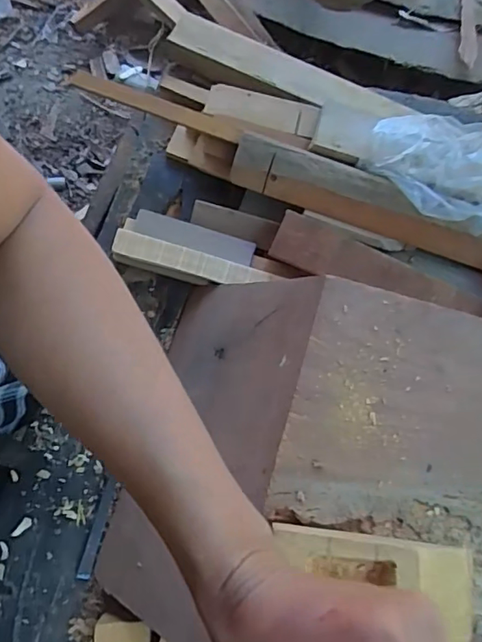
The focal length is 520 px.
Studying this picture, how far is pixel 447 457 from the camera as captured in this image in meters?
0.40

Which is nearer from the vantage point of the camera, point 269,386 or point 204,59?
point 269,386

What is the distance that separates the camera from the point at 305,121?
58.7cm

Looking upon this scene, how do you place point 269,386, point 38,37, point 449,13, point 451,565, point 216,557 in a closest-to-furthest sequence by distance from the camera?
1. point 216,557
2. point 451,565
3. point 269,386
4. point 449,13
5. point 38,37

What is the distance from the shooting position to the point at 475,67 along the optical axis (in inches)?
42.66

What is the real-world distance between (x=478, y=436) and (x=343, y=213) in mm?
276

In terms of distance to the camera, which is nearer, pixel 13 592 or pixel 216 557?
pixel 216 557

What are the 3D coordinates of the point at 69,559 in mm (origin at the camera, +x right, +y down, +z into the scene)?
(-172, 241, 533)

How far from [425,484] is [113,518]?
32.0 cm

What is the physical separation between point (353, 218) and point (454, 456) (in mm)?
280

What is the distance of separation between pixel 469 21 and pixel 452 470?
1.05 m

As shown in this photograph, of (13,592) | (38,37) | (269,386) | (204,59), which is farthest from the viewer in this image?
(38,37)

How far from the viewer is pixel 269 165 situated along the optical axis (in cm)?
55.5

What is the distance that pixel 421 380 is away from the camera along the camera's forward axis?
417mm

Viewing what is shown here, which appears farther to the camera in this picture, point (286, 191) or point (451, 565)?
point (286, 191)

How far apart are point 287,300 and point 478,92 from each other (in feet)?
2.80

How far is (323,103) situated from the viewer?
1.982ft

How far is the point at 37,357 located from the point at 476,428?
330mm

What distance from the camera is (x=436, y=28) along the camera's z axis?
3.711ft

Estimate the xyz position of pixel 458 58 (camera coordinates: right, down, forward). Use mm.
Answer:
(459, -556, 1080)

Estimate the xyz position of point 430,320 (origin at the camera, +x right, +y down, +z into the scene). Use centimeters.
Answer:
(15.9, -0.1, 43.0)

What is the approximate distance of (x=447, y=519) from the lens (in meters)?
0.39

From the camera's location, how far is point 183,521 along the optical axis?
219 mm
